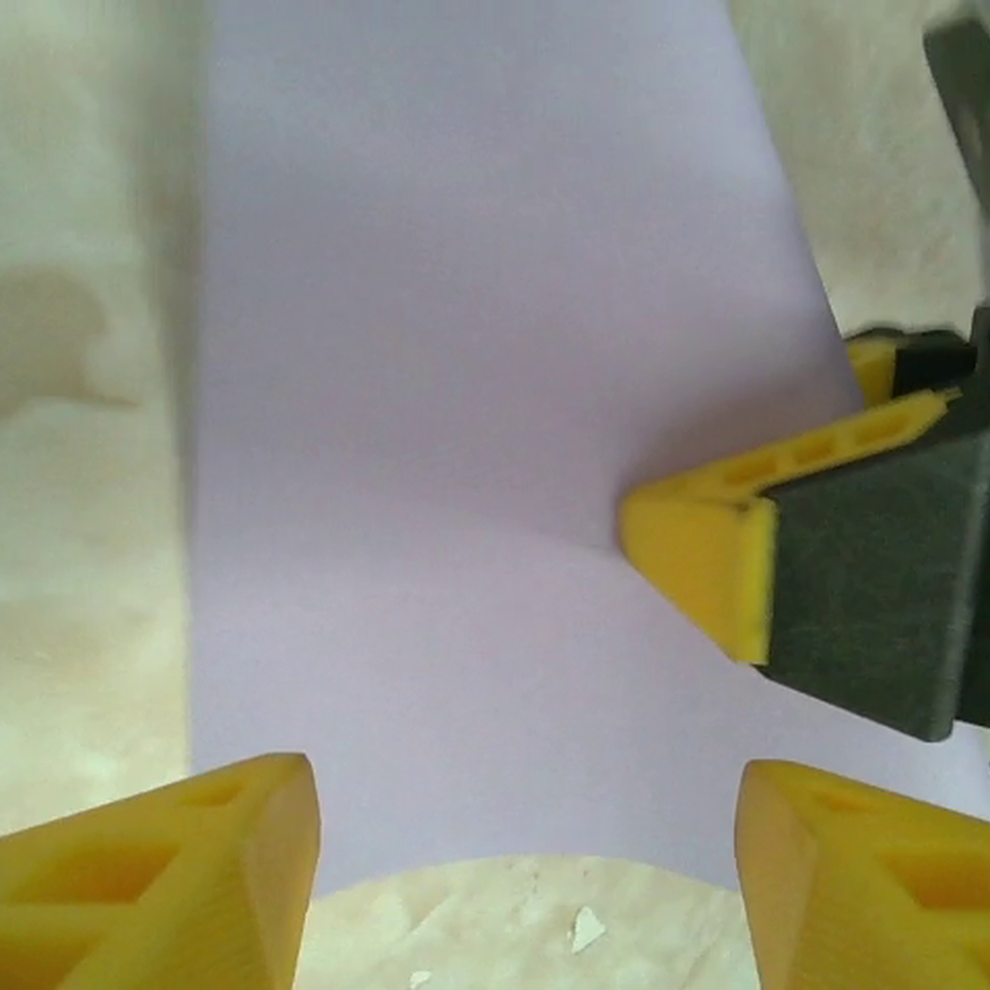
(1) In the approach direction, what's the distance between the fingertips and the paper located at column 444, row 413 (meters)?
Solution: 0.107
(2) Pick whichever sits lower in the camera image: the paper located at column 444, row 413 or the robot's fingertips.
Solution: the robot's fingertips
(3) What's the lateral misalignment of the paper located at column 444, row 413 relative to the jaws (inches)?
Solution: 0.8 to the left
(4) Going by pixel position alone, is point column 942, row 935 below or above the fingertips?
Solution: below
